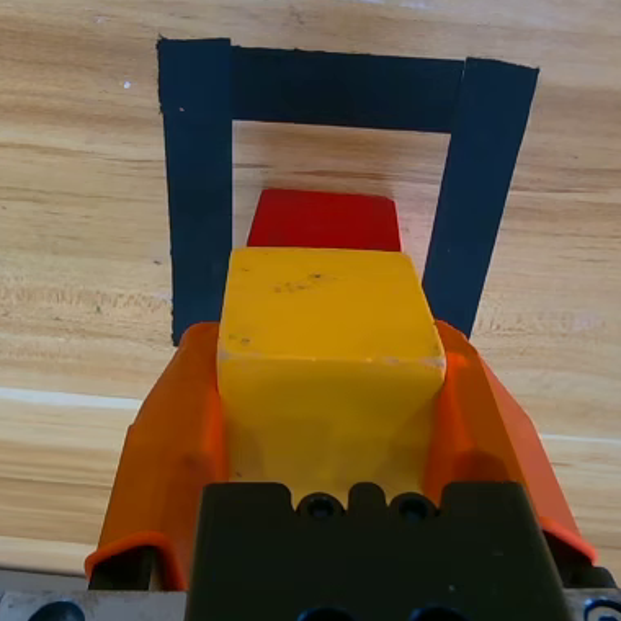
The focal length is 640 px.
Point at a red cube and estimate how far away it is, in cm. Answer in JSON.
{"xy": [326, 221], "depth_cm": 18.2}
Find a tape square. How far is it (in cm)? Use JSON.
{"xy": [198, 196], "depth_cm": 19.6}
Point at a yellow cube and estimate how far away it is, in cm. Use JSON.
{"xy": [327, 345], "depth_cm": 11.5}
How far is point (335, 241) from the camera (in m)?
0.175
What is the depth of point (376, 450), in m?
0.122
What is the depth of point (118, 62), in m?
0.176
